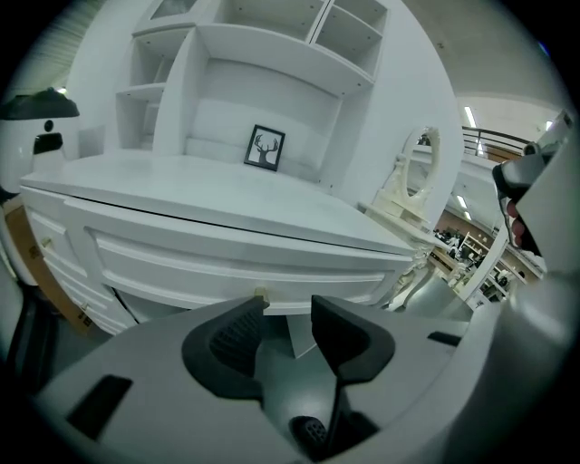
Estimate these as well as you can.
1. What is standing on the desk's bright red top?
The desk's top is white, not red, and a small framed picture is standing on it.
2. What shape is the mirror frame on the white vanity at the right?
The mirror frame is oval.
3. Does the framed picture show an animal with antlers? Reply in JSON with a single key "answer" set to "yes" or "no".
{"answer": "yes"}
4. What is the true 3D distance from the closed drawer seen at x=246, y=267 to the surface at x=271, y=311? I need it in centimetres.
8 centimetres
5. Not the pixel distance, the real one: how far is the surface at x=314, y=259 from the spot seen at x=227, y=195? I need it in centimetres.
14 centimetres
6. Compute the depth of the closed drawer seen at x=246, y=267 in camera coordinates. I need it in centimetres.
16 centimetres
